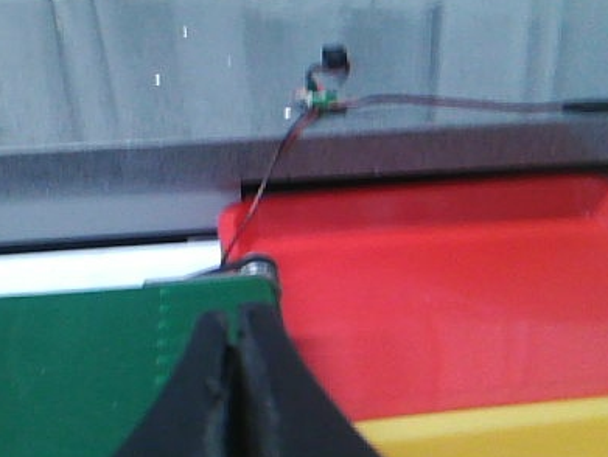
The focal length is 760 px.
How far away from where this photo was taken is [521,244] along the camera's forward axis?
2.043 feet

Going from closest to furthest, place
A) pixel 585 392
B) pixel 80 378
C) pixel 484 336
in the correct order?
pixel 80 378 → pixel 585 392 → pixel 484 336

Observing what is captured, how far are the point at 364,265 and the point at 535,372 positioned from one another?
0.151 metres

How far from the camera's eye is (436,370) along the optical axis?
491mm

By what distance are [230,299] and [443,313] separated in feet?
0.571

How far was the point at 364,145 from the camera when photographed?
0.591 meters

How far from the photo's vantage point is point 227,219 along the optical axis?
59.4 cm

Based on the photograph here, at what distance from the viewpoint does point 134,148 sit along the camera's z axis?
569 mm

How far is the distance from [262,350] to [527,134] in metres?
0.540

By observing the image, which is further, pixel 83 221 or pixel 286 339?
pixel 83 221

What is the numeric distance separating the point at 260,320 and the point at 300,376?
0.061ft

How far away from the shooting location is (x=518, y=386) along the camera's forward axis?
0.481 metres

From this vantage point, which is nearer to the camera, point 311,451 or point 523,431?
point 311,451

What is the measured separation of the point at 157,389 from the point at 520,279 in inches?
12.23

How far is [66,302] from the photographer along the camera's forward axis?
0.431 m

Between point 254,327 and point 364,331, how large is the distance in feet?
1.393

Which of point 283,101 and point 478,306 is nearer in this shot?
point 478,306

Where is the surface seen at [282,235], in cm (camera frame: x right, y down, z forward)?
(-1.8, 0.6, 62.3)

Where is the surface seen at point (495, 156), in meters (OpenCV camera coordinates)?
(0.147, -0.057, 0.609)

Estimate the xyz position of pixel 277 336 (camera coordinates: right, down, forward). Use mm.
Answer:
(-4, 14, 104)

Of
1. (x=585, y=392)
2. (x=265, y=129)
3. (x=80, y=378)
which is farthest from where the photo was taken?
(x=265, y=129)

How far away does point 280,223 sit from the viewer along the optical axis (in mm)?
621

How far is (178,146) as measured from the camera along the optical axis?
0.572 meters
